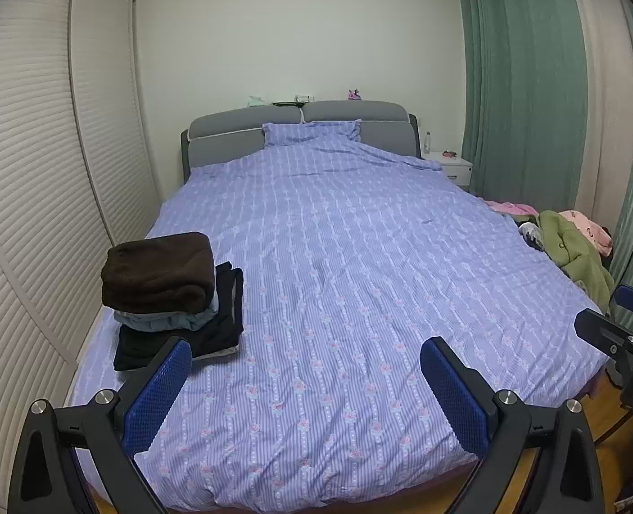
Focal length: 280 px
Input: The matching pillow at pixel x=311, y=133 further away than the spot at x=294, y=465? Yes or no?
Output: Yes.
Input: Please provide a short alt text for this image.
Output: A bedroom with a large bed, folded clothes resting on it, and robotic grippers in the foreground.
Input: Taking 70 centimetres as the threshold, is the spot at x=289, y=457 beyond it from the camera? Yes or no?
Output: No.
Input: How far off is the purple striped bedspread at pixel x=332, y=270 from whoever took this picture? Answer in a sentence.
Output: From the look of it, the purple striped bedspread at pixel x=332, y=270 is 84 centimetres from the camera.
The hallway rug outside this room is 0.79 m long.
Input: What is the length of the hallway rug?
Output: 0.79 m
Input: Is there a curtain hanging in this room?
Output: Yes, there is.
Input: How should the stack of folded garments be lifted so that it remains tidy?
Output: Support it from underneath and keep it level.
